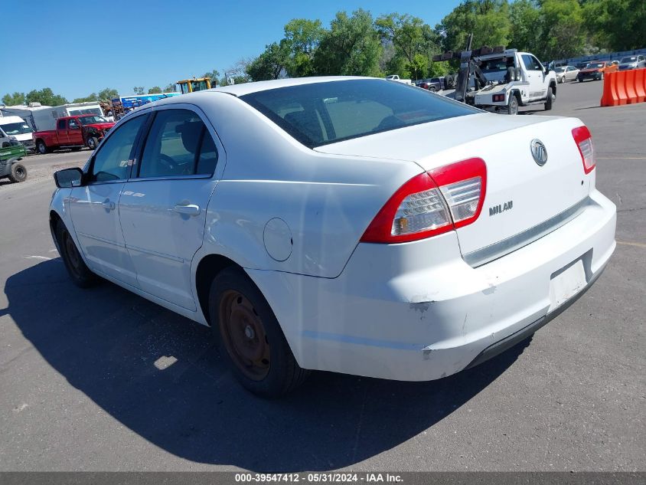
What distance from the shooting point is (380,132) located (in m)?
2.88

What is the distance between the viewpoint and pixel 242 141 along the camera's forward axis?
2.91 meters

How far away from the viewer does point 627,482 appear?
2138mm

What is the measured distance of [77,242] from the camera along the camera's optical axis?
5018 millimetres

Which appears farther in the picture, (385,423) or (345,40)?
(345,40)

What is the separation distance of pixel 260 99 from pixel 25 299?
12.7 ft

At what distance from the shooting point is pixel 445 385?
2.99 m

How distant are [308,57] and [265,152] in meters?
74.7

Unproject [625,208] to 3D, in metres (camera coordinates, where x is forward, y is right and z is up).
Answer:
(5.83, 3.39, 0.38)

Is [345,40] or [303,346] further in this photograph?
[345,40]

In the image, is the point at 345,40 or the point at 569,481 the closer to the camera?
the point at 569,481

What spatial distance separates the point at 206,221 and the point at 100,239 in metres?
1.91

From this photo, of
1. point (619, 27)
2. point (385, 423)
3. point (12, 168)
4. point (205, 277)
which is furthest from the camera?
point (619, 27)

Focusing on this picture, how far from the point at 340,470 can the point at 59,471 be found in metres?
1.46

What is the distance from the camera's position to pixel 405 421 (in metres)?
2.72

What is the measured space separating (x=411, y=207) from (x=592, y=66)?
54619 mm

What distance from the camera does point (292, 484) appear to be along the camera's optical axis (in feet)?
7.77

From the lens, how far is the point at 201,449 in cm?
270

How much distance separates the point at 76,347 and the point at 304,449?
2389mm

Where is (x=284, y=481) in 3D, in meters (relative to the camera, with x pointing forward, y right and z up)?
(2.40, -0.18, -1.10)

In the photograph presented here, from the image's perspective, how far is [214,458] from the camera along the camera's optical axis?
8.60 feet

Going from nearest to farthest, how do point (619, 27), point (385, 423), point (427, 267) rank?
point (427, 267)
point (385, 423)
point (619, 27)

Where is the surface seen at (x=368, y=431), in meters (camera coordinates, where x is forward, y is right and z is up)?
(2.68, 0.23, -0.97)
